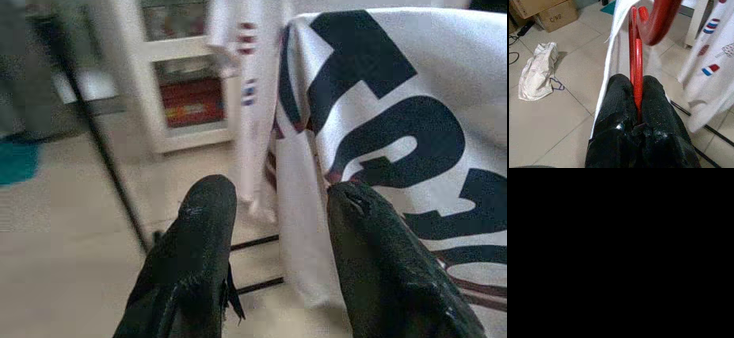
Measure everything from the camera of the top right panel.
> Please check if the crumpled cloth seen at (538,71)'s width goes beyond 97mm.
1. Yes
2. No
1
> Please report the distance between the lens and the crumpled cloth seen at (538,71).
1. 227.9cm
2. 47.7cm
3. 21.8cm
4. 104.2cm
4
